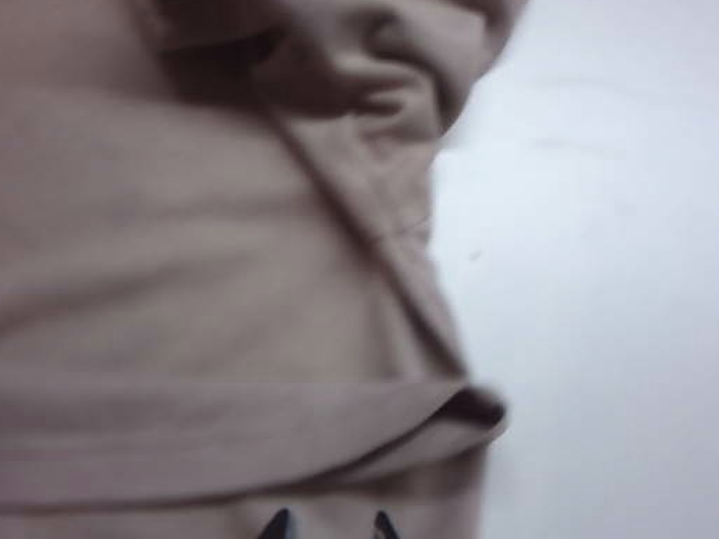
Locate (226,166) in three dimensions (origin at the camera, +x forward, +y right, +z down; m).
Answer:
(0.269, -0.056, -0.043)

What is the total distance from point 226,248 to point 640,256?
0.580 feet

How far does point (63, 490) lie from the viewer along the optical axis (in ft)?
0.797

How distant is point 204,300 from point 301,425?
2.53 inches

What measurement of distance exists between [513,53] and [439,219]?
89 mm

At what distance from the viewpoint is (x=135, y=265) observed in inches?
10.36

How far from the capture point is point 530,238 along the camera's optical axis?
0.271 meters

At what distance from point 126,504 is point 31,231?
115 mm

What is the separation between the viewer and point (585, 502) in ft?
0.805

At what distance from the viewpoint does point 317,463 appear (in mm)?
246

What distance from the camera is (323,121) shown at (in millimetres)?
269

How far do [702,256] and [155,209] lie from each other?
23.4 cm

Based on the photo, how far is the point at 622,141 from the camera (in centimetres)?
28.3

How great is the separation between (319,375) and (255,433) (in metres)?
0.033

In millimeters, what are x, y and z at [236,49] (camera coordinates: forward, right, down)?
(283, -54, -96)

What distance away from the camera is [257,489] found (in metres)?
0.243

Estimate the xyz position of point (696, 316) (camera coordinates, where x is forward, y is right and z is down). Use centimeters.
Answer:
(26.4, 14.3, 2.0)

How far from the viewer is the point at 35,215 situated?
10.44 inches
